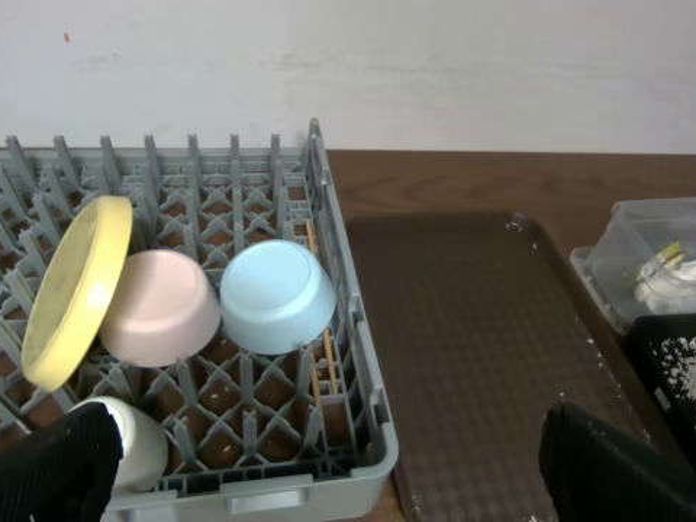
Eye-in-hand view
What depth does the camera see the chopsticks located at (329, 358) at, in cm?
48.8 centimetres
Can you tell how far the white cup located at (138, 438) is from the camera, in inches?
13.5 inches
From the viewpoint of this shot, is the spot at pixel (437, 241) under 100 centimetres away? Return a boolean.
true
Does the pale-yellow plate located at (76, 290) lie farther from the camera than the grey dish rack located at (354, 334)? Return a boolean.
false
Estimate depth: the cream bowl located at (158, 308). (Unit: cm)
41.4 centimetres
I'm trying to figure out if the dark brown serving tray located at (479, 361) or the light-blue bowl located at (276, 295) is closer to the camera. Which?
the light-blue bowl
